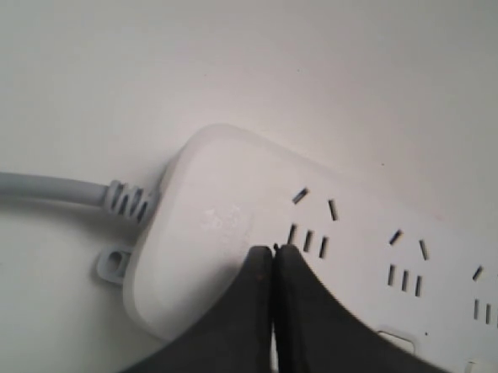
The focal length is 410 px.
left or right from the fingertips to the power strip at [456, 302]	Right.
approach-axis distance from the fingertips to the power strip at [456, 302]	3.6cm.
wrist image vertical delta from the gripper's centerline to the power strip at [456, 302]	Down: 2.9cm.
